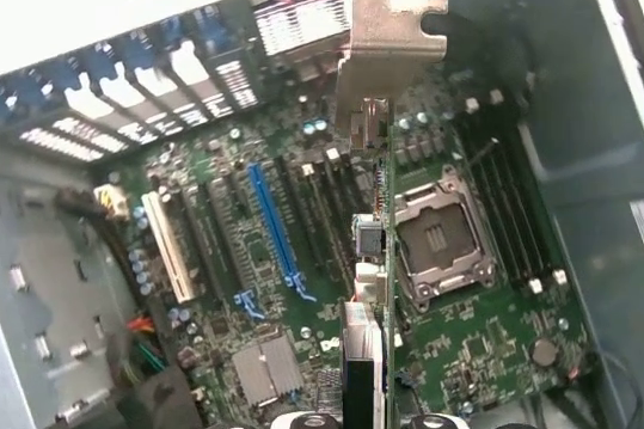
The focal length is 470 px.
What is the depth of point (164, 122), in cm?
33.4
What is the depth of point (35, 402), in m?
0.224
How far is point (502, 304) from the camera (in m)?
0.372
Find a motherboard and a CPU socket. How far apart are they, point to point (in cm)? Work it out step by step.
Motherboard: pixel (237, 210), depth ≈ 36.7 cm
CPU socket: pixel (446, 253), depth ≈ 36.9 cm
Difference across the image ≈ 16.7 cm
Depth difference = 36.9 − 36.7 = 0.2 cm
Straight-line distance = √(difference across the image² + depth difference²) = √(16.7² + 0.2²) = 16.7 cm
